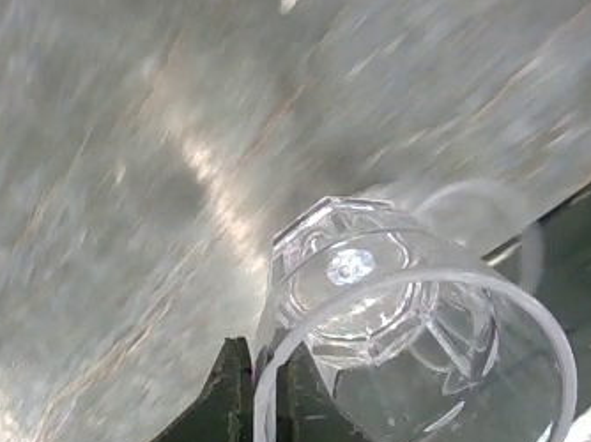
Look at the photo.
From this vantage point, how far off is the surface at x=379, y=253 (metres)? 0.177m
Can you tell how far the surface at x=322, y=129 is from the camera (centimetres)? 30.2cm
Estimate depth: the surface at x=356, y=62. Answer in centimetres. 30.4cm
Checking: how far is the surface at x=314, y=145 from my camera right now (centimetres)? 30.1cm
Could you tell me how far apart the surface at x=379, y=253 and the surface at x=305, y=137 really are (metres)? 0.131m
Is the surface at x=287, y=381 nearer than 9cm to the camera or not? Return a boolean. false
